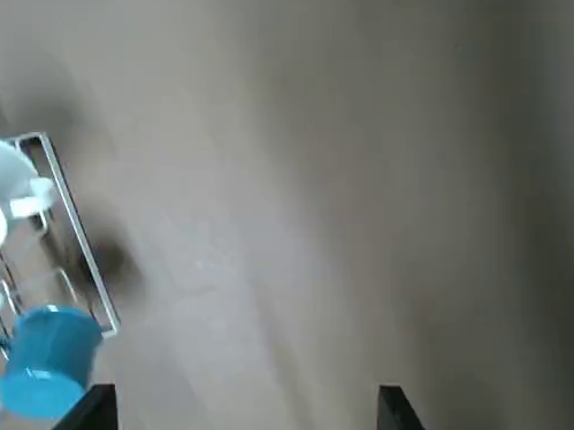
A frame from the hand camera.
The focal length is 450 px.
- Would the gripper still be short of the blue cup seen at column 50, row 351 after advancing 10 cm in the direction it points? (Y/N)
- Y
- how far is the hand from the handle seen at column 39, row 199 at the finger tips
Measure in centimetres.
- approximately 26 cm
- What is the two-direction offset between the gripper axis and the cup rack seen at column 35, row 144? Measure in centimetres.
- left 24 cm and up 12 cm
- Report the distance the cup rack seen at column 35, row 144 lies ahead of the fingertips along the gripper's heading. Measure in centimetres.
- approximately 31 cm
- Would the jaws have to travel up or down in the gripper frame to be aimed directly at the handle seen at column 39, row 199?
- up
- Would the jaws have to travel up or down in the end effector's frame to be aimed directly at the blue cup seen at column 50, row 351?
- down
